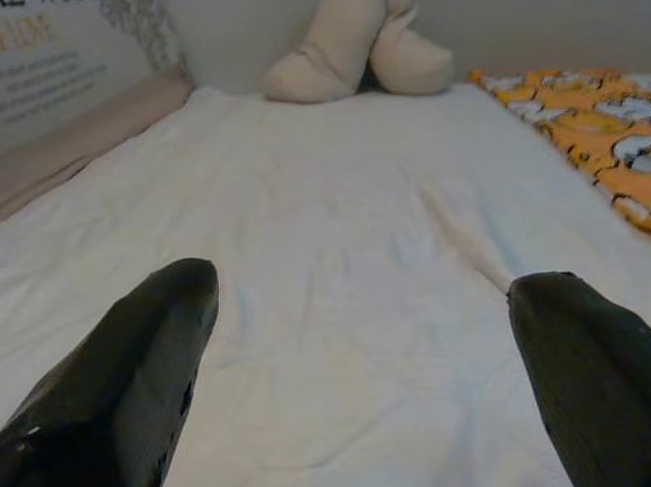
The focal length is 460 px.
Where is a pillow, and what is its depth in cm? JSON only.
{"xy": [324, 71], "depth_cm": 109.7}
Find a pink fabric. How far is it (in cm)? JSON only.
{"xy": [17, 185], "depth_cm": 67.1}
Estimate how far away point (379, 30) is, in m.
1.096
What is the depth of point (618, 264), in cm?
43.3
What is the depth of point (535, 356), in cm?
9.1
